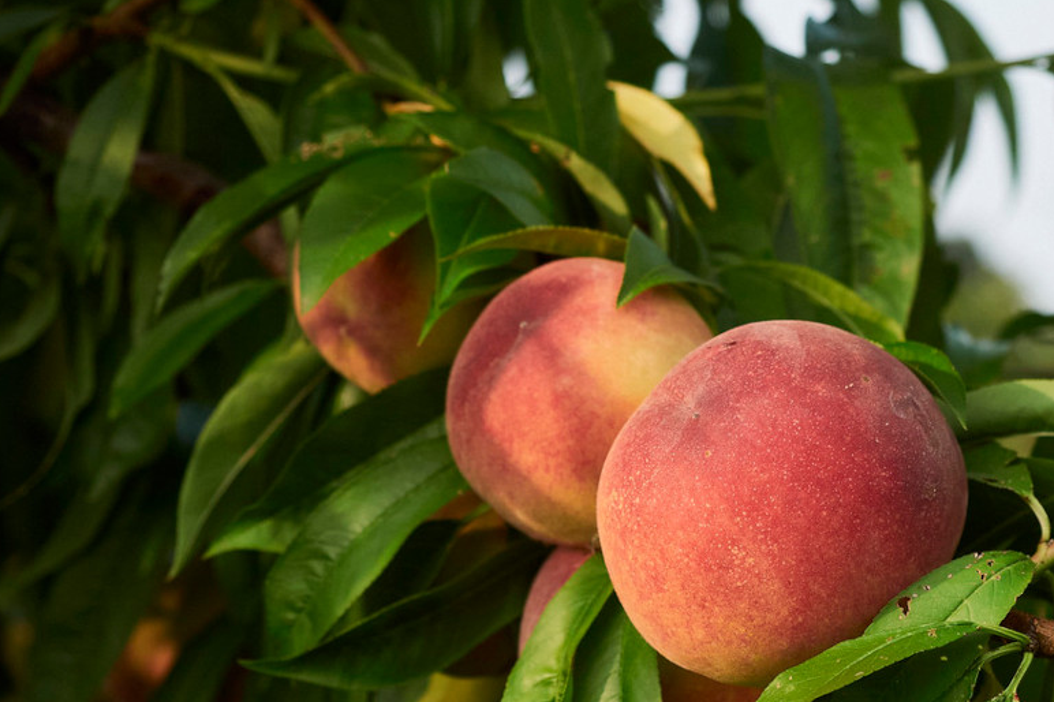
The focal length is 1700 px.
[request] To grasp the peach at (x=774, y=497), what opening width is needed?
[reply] 7.1 centimeters
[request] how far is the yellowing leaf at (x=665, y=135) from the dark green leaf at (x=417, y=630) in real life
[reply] 14.1 centimeters
